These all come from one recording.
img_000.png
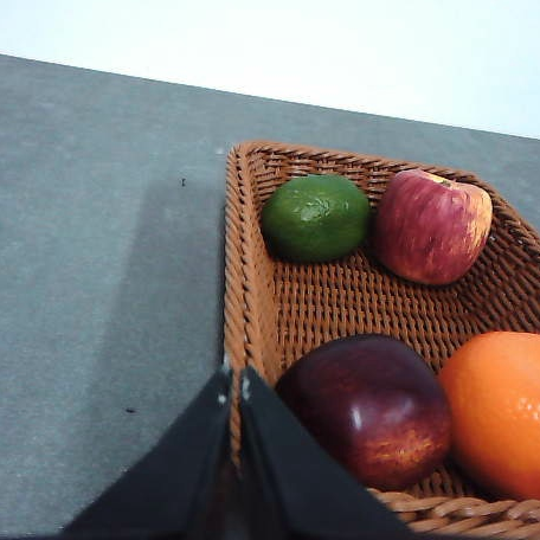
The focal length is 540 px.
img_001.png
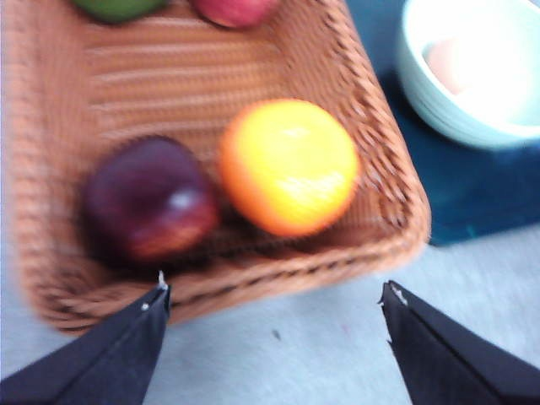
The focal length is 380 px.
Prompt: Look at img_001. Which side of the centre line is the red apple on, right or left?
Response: left

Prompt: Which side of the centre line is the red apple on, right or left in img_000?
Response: right

